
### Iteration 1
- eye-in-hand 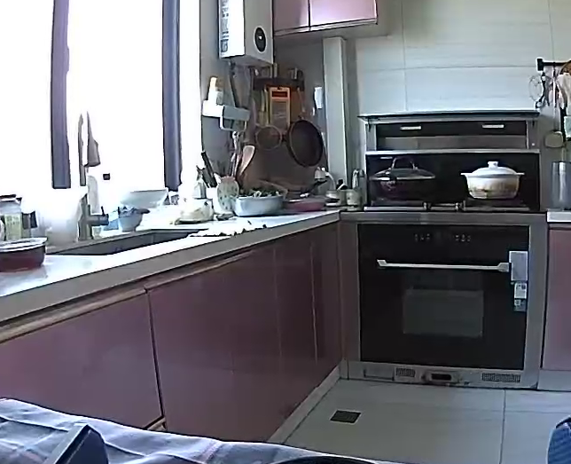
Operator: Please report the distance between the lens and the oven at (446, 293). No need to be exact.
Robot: That's 2.3 m.
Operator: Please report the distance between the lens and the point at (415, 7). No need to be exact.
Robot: The camera is 2.8 m from the point at (415, 7).
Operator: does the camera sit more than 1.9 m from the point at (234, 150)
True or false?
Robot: true
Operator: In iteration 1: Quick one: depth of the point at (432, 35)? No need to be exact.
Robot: 2.7 m, roughly.

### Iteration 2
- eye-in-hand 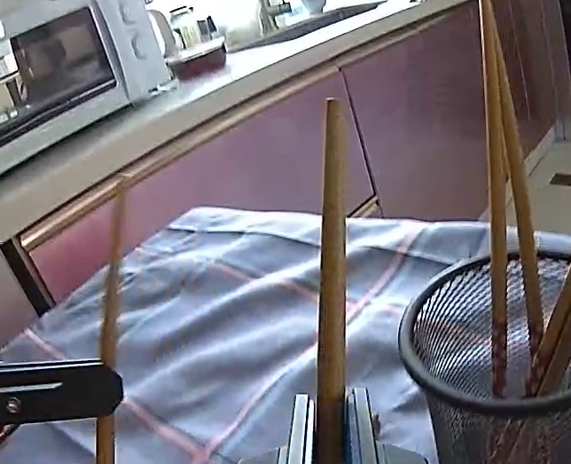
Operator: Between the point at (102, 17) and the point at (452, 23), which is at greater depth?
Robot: The point at (452, 23) is further away.
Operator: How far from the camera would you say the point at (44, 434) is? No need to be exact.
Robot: Close to 0.4 m.
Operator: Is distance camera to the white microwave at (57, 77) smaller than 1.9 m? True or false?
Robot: true
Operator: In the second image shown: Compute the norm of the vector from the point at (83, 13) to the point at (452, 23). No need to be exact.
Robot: I get 1.0 m.
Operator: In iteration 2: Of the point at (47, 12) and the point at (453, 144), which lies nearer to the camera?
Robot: The closer one is the point at (47, 12).
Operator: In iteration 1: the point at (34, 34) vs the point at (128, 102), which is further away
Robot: I think the point at (128, 102).
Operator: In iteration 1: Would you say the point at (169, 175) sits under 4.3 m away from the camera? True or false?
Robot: true
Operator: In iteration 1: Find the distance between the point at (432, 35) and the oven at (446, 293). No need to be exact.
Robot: It's about 1.4 m.
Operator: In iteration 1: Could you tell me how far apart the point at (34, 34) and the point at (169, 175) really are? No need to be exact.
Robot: ~1.0 m
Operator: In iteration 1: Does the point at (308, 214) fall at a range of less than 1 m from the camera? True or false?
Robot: false
